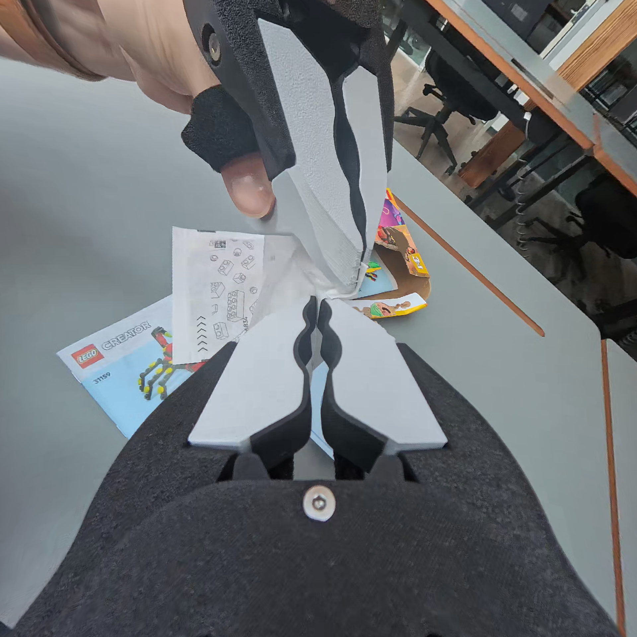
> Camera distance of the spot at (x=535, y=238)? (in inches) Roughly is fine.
84in.
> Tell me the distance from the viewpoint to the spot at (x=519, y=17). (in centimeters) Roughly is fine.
It's 163cm away.
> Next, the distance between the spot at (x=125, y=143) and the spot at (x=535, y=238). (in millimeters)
I get 2694mm.
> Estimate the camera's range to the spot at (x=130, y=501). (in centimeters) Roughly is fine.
Looks like 5cm.
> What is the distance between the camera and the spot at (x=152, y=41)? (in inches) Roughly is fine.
4in, roughly.
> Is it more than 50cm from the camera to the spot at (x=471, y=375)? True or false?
false
